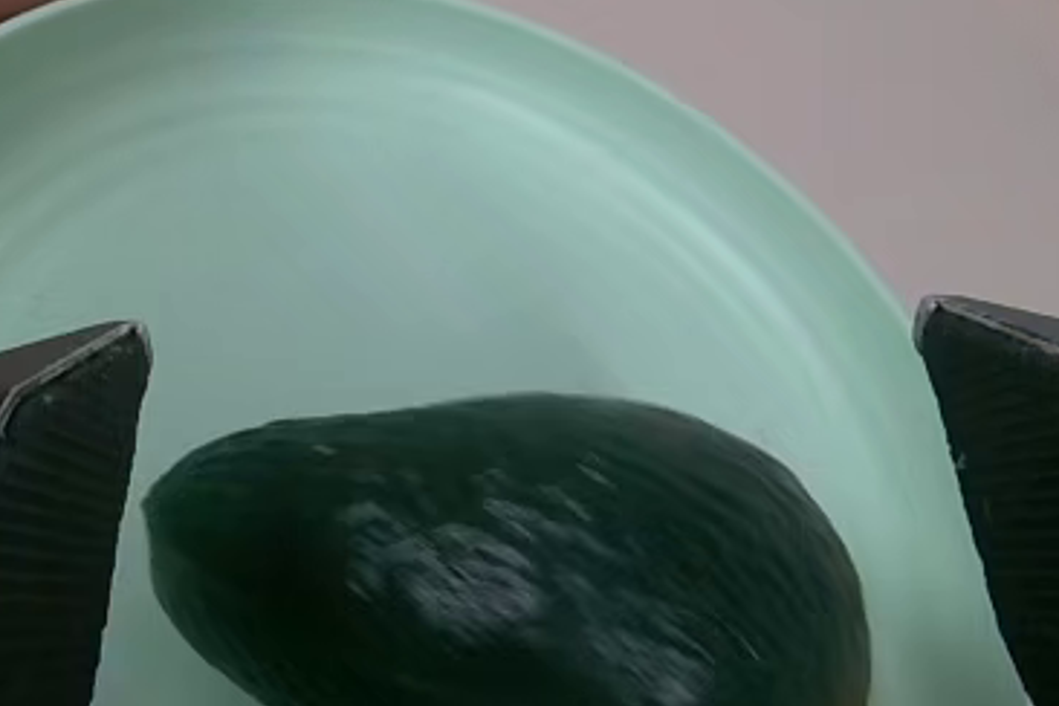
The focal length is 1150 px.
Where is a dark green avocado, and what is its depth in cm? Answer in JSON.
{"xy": [528, 623], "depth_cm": 11.6}
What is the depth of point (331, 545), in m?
0.12
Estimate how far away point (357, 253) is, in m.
0.20
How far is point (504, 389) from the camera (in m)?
0.19
